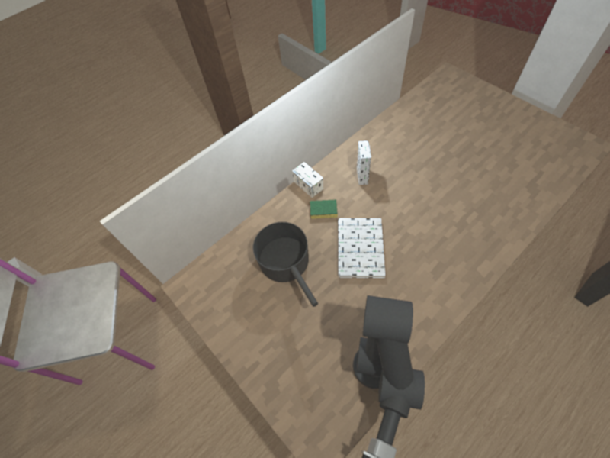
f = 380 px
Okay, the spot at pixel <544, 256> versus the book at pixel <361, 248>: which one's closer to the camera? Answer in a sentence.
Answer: Checking the spot at pixel <544, 256> against the book at pixel <361, 248>, the one with less depth is the book at pixel <361, 248>.
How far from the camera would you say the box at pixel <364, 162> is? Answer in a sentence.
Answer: The distance from the camera to the box at pixel <364, 162> comes out to 4.9 ft.
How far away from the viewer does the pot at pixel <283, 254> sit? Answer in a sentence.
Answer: The image puts the pot at pixel <283, 254> at a depth of 4.8 ft.
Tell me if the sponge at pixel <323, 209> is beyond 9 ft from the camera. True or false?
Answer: False.
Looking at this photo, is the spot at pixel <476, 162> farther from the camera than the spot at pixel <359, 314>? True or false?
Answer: True.
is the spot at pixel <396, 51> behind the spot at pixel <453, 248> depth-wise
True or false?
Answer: True.
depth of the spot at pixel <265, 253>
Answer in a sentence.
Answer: The spot at pixel <265, 253> lies at roughly 4.8 ft from the camera.
